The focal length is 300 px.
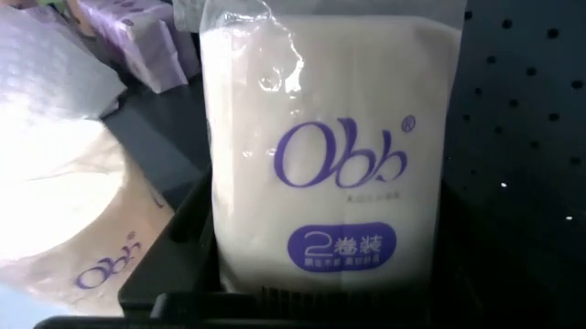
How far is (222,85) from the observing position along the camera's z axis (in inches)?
2.73

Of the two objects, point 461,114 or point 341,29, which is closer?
point 341,29

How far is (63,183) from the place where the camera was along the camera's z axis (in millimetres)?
127

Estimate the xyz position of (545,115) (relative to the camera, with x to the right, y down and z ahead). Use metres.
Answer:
(0.199, -0.039, 0.237)

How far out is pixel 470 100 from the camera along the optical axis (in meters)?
0.273

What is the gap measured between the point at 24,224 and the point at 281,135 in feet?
0.373

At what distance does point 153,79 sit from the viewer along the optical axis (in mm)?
462

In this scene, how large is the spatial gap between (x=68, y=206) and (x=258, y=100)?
103 millimetres

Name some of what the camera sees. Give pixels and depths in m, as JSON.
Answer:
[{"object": "held pack", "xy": [330, 156], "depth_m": 0.066}]

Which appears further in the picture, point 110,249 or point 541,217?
point 541,217

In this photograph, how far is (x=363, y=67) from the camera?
0.207ft

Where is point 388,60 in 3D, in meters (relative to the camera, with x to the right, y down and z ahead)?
(0.020, -0.022, 0.064)

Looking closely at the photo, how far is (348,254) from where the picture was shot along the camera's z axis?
71mm

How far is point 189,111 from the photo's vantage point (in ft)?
1.449

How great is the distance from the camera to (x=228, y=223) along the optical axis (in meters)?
0.076

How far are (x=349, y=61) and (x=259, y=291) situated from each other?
5.9cm

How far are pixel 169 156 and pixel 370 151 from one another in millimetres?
352

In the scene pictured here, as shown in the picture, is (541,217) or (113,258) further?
(541,217)
